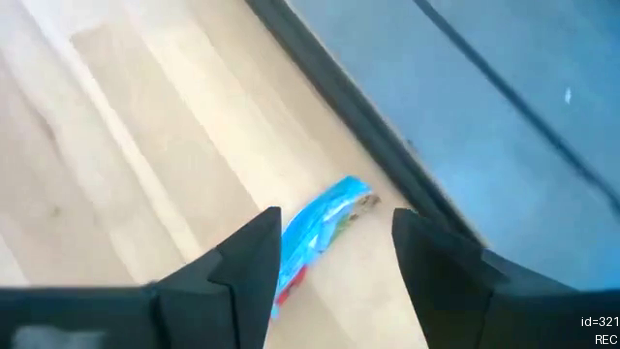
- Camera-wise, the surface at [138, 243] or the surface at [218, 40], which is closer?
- The surface at [138, 243].
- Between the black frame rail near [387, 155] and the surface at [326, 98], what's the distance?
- 7 cm or so.
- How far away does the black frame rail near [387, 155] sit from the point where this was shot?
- Maybe 25 cm.
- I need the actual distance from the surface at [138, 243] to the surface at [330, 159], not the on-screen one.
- It's about 15 cm.
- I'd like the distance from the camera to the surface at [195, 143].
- Around 23 cm.
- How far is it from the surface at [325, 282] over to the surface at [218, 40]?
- About 21 cm, straight-line.
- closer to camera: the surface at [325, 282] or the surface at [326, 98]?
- the surface at [325, 282]
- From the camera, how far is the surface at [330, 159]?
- 25 cm or so.
